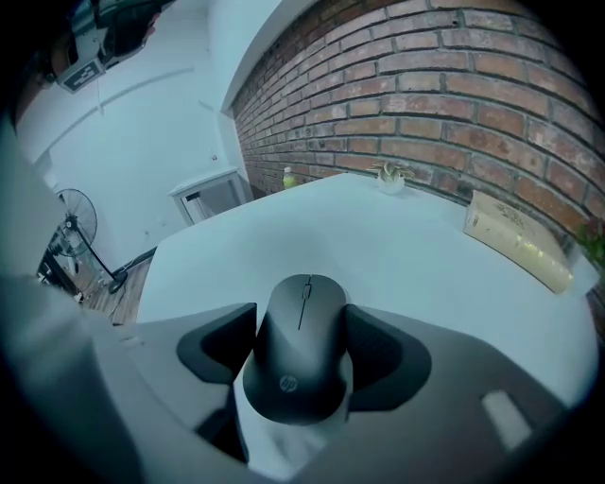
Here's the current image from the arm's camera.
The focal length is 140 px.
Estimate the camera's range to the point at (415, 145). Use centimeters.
Its depth is about 26.5 cm.

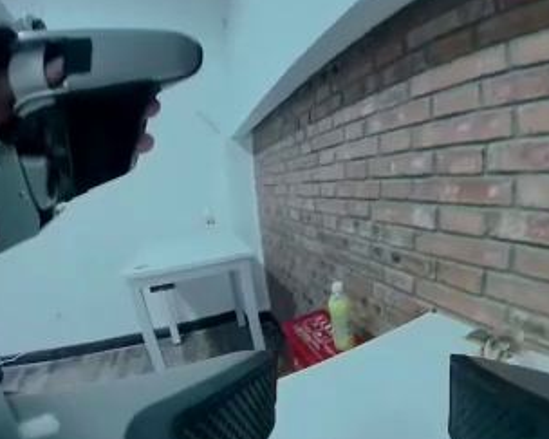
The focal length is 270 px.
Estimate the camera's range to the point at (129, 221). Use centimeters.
Its depth is about 193.8 cm.

